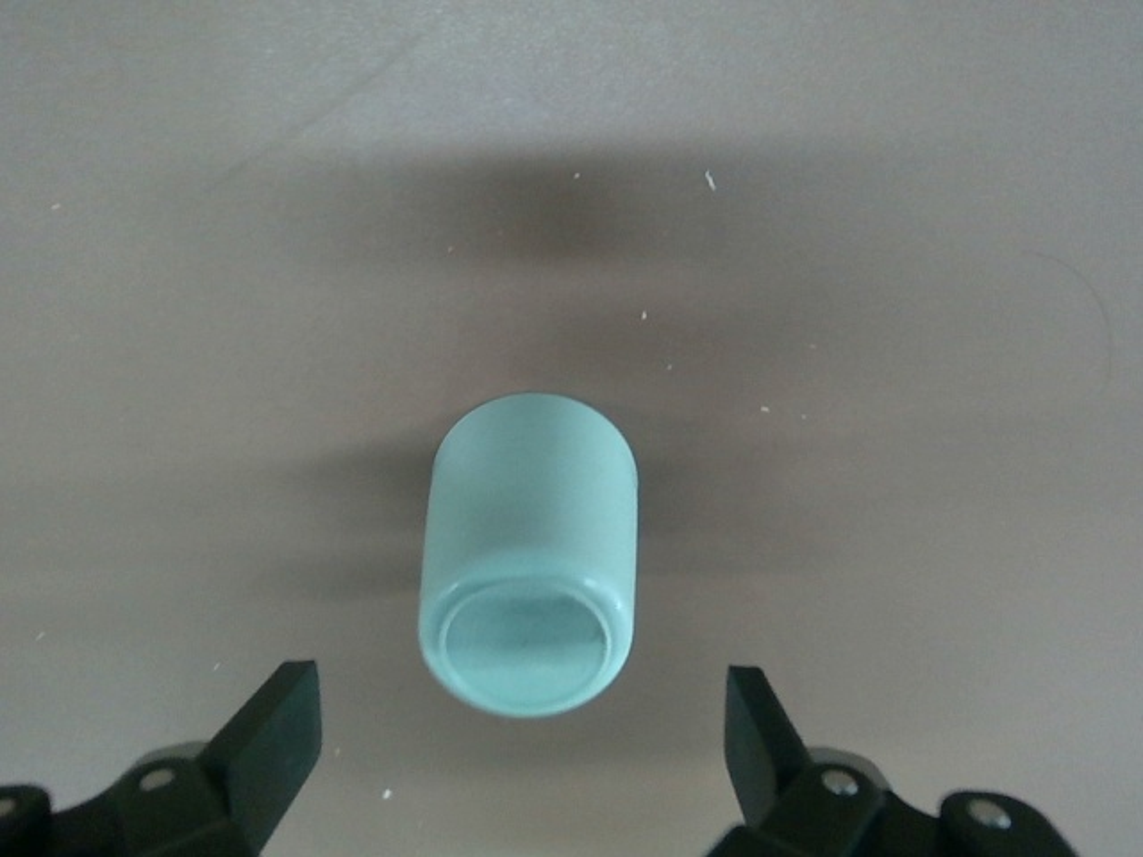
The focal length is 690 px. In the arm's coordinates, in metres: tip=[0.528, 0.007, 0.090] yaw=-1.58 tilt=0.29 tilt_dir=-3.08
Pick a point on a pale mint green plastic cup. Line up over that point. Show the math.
Pale mint green plastic cup: at (533, 499)
Spot straight below the gripper: (532, 638)
Error right in the image ≈ 0.001 m
Error up in the image ≈ 0.026 m
Image right, in the arm's axes = (cos(yaw), sin(yaw)) = (cos(-1.58), sin(-1.58)) = (-0.009, -1.000)
Image up, in the arm's axes = (-sin(yaw), cos(yaw)) = (1.000, -0.009)
Move = error right * image right + error up * image up = 0.001 * (-0.009, -1.000) + 0.026 * (1.000, -0.009) = (0.026, -0.001) m
Target = tip + move = (0.528, 0.007) + (0.026, -0.001) = (0.554, 0.006) m
Distance to move = sqrt(0.026^2 + (-0.001)^2) = 0.026 m
Lined up already (within 0.02 m)? 0.026 >= 0.02, so no
